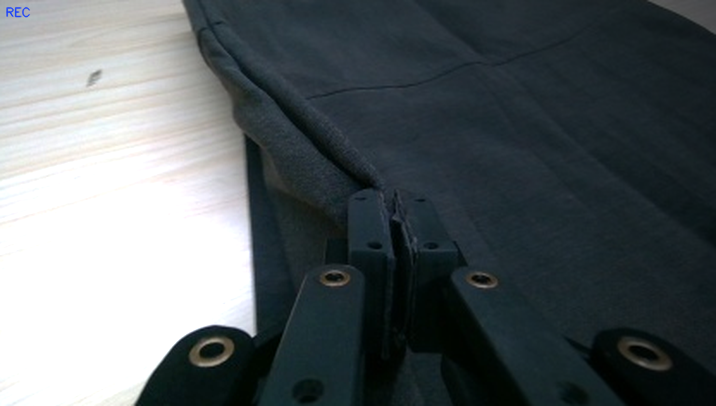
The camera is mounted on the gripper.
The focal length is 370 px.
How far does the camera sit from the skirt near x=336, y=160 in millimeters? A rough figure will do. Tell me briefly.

It's roughly 161 millimetres from the lens.

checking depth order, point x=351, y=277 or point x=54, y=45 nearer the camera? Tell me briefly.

Looks like point x=351, y=277.

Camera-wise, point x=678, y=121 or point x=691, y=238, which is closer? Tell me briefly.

Point x=691, y=238, by the look of it.

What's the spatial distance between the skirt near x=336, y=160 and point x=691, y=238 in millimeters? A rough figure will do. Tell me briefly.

About 188 millimetres.

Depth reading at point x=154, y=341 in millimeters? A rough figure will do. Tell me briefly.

The camera is 144 millimetres from point x=154, y=341.

